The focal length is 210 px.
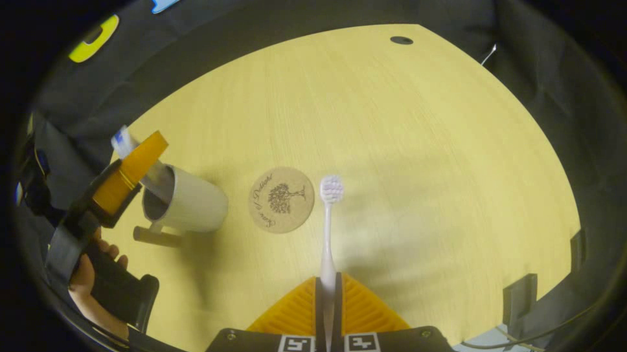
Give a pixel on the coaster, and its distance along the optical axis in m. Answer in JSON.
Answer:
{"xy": [281, 199], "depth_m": 0.253}

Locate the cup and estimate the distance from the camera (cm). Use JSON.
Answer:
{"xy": [187, 200], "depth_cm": 20.6}

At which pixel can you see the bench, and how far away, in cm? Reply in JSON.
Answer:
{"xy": [404, 152], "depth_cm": 25.0}

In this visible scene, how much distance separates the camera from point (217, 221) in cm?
25.3

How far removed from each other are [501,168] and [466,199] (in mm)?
85

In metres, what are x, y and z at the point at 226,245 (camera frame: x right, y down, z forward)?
(-0.115, 0.098, 0.248)

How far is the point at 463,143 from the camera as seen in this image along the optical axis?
0.234 metres

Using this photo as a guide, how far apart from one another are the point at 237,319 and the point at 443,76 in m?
0.541

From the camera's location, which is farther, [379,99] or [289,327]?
[379,99]

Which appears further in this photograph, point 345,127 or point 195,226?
point 345,127

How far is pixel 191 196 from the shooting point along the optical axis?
0.695 ft

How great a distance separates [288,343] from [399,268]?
0.568ft

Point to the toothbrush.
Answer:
[328, 230]

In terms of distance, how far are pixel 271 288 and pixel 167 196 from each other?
0.572ft

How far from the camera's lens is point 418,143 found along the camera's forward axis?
0.823ft

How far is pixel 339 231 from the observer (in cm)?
22.6

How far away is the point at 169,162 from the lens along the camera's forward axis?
36.4 centimetres

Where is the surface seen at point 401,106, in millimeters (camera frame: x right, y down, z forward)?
(127, -122, 284)

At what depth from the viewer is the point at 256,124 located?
1.078 ft

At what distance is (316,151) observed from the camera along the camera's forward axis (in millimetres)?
278

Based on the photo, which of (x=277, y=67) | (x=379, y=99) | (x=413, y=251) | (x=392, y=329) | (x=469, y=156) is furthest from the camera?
(x=277, y=67)
